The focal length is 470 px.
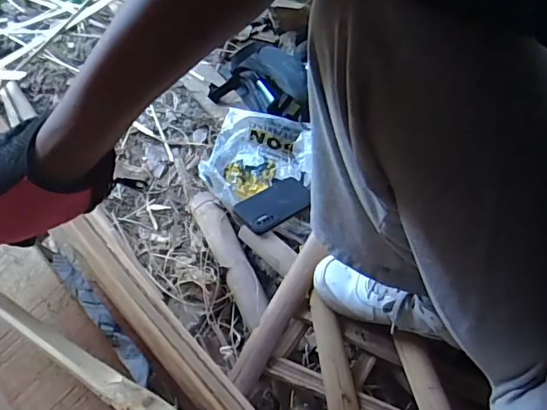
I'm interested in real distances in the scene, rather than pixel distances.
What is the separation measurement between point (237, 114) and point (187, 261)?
329 millimetres

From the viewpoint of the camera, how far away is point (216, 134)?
3.300ft

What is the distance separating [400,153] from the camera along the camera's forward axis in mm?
346

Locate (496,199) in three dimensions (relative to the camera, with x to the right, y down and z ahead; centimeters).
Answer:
(16.1, -0.4, 33.6)

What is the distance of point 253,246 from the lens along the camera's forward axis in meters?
0.828

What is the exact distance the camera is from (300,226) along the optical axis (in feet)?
2.817

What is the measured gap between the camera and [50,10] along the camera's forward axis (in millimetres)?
1252

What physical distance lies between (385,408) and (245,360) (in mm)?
207

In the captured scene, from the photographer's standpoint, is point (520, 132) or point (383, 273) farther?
point (383, 273)

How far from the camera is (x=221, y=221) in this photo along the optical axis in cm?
86.5

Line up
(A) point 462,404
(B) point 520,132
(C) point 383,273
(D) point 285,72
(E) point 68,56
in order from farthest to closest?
(E) point 68,56 > (D) point 285,72 > (A) point 462,404 > (C) point 383,273 > (B) point 520,132

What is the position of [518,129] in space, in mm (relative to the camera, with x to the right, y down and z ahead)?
(159, -49, 304)

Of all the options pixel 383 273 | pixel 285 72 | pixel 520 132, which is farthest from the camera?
pixel 285 72

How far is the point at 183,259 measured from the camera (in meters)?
0.854

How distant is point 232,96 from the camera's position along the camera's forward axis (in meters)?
1.050

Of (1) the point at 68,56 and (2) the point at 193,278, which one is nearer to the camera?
(2) the point at 193,278

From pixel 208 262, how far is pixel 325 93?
47.6cm

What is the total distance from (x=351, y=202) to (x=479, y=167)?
17.4cm

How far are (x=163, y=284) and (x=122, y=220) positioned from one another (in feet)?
0.568

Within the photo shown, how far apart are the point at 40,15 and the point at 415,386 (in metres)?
1.279

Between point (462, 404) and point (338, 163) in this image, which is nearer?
point (338, 163)

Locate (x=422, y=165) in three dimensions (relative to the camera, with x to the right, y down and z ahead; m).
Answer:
(0.110, -0.029, 0.343)

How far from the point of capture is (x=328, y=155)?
18.48 inches
